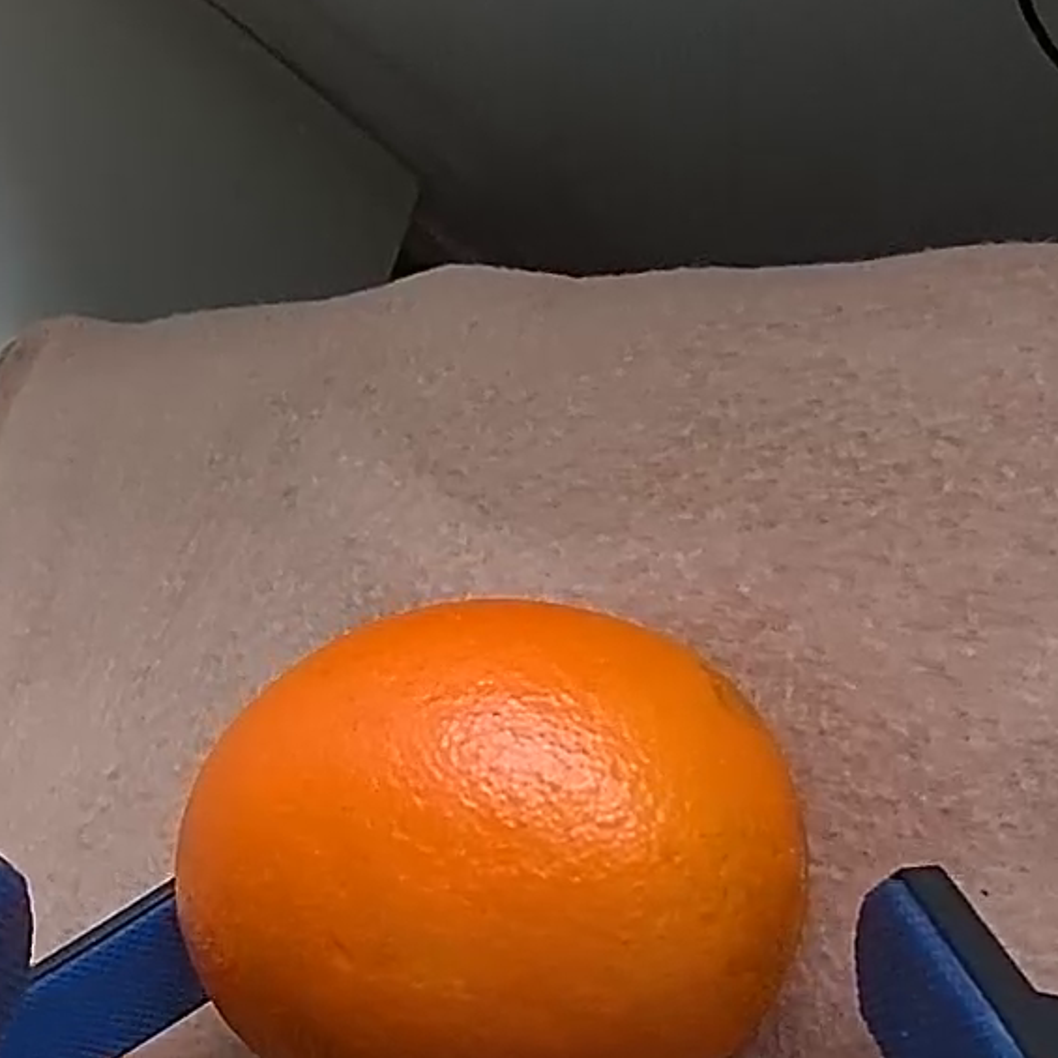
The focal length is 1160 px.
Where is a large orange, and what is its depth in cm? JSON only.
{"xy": [493, 851], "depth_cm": 10.3}
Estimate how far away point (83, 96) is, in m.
0.336
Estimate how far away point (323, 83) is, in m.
0.393
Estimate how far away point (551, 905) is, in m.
0.101
